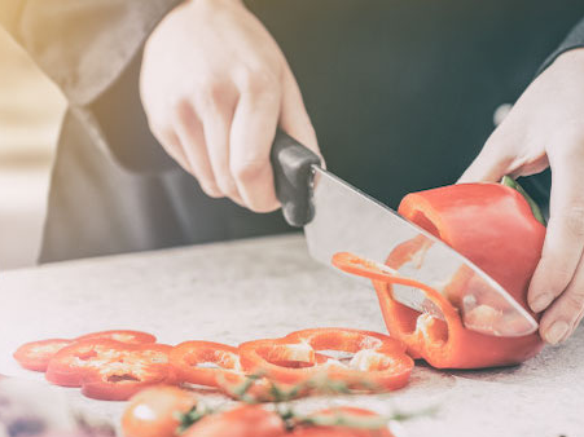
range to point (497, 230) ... 69.1 cm
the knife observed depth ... 73.2 cm
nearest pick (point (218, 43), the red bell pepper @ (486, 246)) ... the red bell pepper @ (486, 246)
